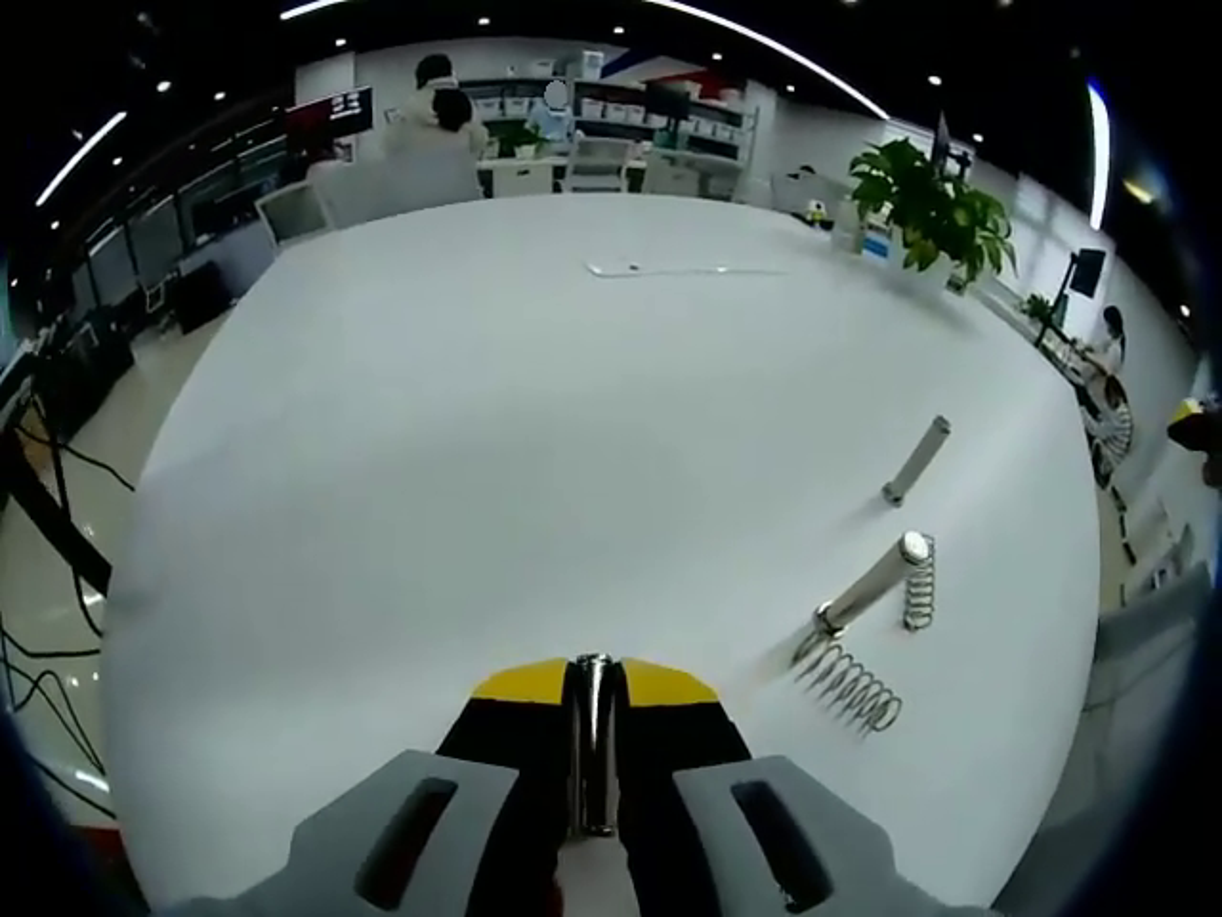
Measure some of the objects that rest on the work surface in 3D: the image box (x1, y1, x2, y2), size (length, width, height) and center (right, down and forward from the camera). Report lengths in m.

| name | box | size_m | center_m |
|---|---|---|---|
| silver metal rod | [815, 531, 930, 638] | [0.016, 0.010, 0.059] | [0.095, 0.048, 0.121] |

